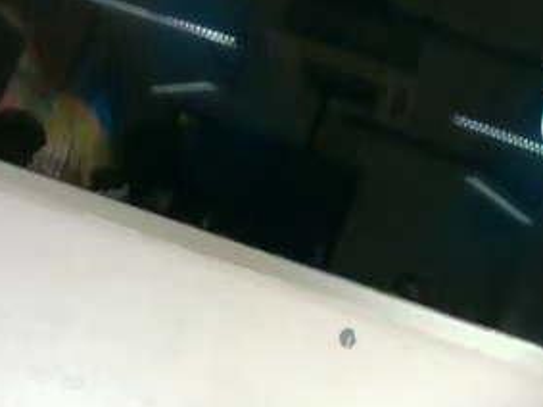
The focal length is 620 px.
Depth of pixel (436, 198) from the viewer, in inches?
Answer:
27 inches
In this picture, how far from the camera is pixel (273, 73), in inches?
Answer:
28 inches
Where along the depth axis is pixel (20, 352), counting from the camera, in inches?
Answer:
26 inches
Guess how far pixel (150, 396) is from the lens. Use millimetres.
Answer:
646 millimetres
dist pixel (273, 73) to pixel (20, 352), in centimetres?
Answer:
40 centimetres
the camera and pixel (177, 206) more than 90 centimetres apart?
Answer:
no
